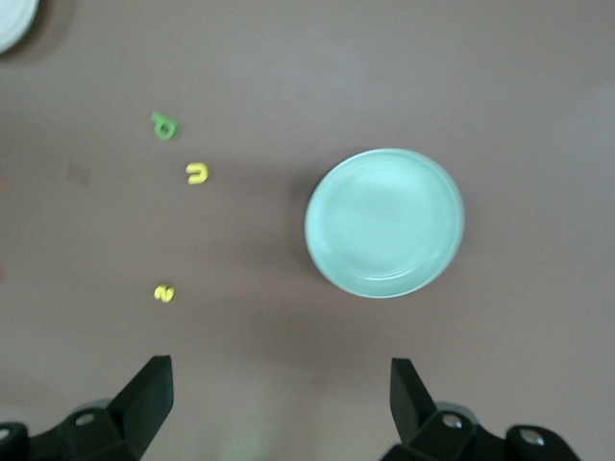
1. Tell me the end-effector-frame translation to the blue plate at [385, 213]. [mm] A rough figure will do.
right 113 mm / up 46 mm / forward 332 mm
